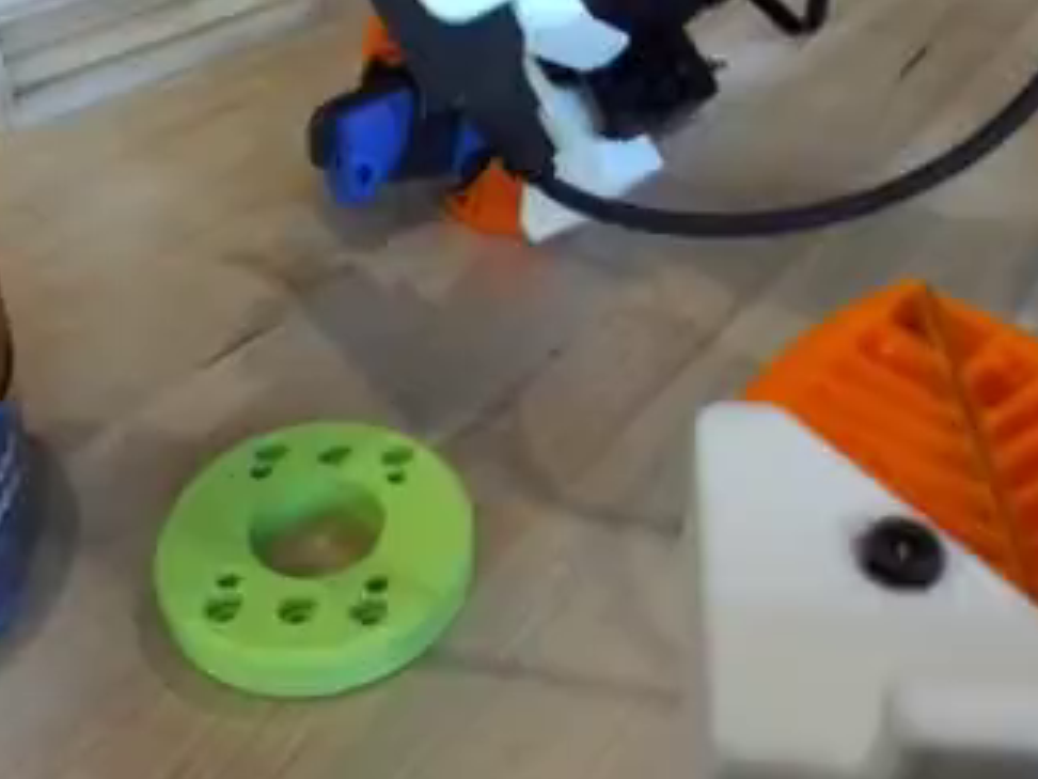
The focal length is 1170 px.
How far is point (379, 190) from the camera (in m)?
0.511
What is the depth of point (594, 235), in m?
0.496
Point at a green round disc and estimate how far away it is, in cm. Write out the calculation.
Position in the image: (312, 562)
Edge pixels: (155, 559), (472, 559)
Apparent size = 472 - 155 = 317 px
Physical size: about 8.7 cm
Depth = focal length * physical size / apparent size = 1170 * 8.7 / 317 = 32.1 cm
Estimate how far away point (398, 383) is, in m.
0.415
